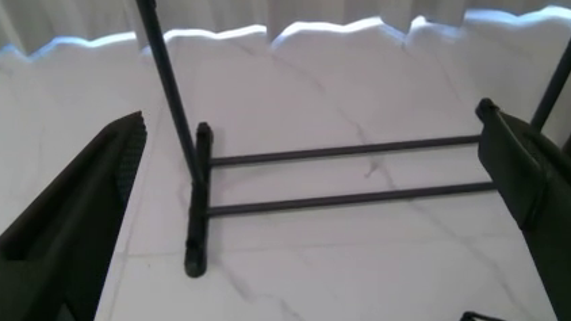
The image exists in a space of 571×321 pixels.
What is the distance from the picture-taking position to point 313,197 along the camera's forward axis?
0.975 metres

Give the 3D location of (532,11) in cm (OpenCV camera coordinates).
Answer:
(81.8, -49.4, 143.0)

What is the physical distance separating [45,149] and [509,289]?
1.096 metres

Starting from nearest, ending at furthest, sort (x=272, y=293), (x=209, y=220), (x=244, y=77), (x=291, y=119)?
(x=272, y=293)
(x=209, y=220)
(x=291, y=119)
(x=244, y=77)

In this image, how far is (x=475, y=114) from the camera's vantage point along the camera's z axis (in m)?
1.134

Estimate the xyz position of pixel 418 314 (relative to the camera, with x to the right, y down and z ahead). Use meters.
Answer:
(0.234, 0.270, 0.786)

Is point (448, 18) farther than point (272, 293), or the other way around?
point (448, 18)

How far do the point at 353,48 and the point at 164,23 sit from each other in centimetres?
61.9

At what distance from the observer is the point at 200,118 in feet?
3.837

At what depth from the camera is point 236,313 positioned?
2.631 ft

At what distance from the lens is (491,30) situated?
1.418 m

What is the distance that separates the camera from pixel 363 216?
93.4cm

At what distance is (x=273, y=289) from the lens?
0.831 m

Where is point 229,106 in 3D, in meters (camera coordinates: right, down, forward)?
(-0.153, -0.150, 1.202)

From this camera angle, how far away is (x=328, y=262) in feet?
2.833

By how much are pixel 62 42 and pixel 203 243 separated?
39.36 inches

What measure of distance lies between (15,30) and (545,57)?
5.360 feet

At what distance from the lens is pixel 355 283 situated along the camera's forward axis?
831 millimetres

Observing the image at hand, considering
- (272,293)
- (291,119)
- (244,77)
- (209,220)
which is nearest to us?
(272,293)

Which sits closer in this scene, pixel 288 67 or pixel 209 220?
pixel 209 220

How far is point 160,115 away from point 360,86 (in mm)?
564

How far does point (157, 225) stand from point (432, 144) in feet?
2.159

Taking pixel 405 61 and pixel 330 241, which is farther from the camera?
pixel 405 61
